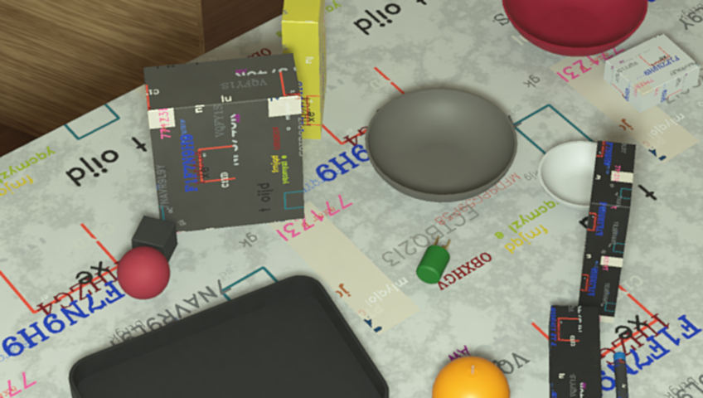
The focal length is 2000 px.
1. Could you estimate how far the block at pixel x=156, y=235 is from the camera? Use feet. Round it.
7
2. Guess how far the spot at pixel x=218, y=174 is from the lens. Use feet. Round it.
7
3. Please report the distance between the lens and the charger at pixel x=433, y=263. Use feet. Round it.
7
4. what is distance between the charger at pixel x=433, y=263 and the block at pixel x=156, y=235
Use feet. Round it.
1
5. how far away is the box at pixel x=307, y=58 from the camera in this shot
Use feet. Round it.
7
6. Could you tell me how far apart the spot at pixel x=357, y=323 and the box at pixel x=307, y=58 really are? Use feet. Round it.
1
7. Hey, which is nearer the camera, the spot at pixel x=540, y=39 or the spot at pixel x=41, y=84?
spot at pixel x=540, y=39
8. how far away is the spot at pixel x=372, y=127 from the camera in this shot
Use feet. Round it.
7
